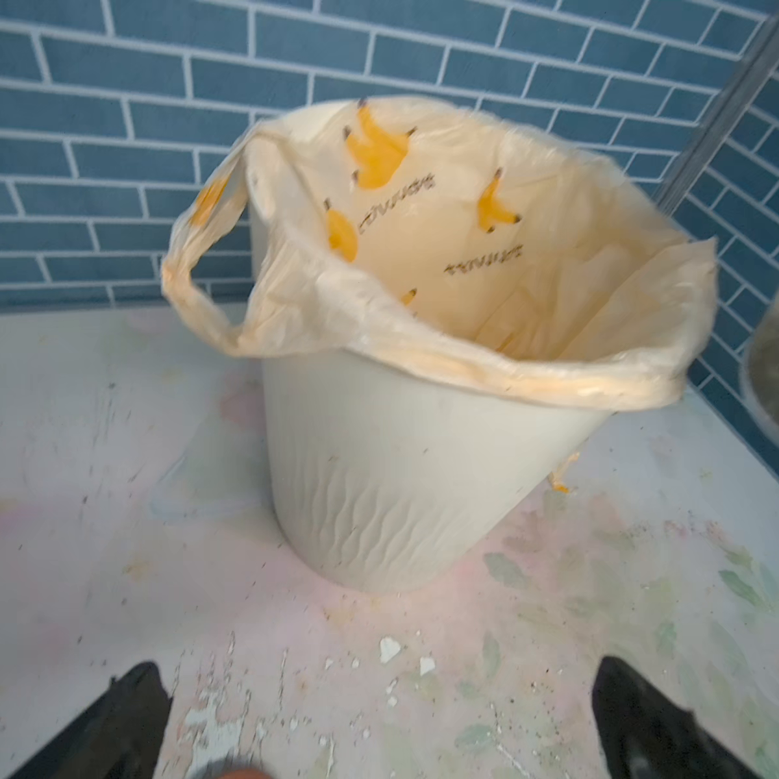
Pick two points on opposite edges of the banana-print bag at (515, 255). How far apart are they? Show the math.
Real size ≈ 27.4 cm
Edge pixels: (192, 206), (714, 286)
Apparent size = √((714 - 192)² + (286 - 206)²) = 528 px
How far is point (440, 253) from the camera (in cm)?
40.7
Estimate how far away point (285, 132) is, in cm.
25.7
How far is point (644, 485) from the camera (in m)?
0.56
